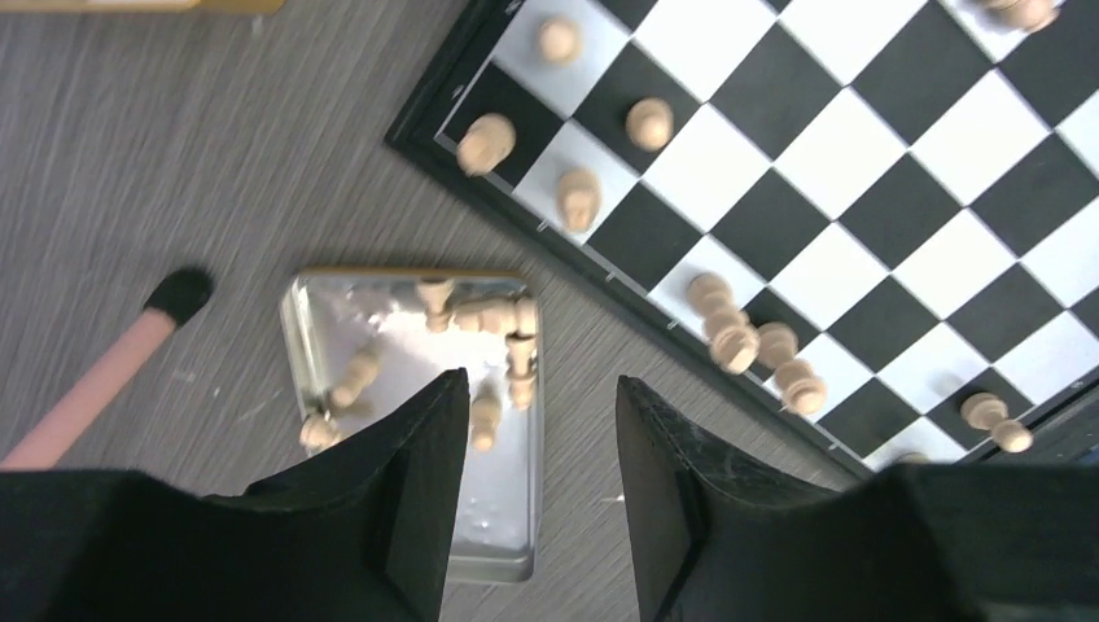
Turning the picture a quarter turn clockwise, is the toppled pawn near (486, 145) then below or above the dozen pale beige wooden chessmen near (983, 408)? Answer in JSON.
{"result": "above"}

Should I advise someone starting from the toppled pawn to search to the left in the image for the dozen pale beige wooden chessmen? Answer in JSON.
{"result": "no"}

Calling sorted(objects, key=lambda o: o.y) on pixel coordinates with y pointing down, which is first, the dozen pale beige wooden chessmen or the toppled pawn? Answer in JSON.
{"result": "the toppled pawn"}

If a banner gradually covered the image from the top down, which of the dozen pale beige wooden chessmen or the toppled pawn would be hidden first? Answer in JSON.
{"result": "the toppled pawn"}

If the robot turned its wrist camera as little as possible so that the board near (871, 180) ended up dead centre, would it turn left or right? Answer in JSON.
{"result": "right"}

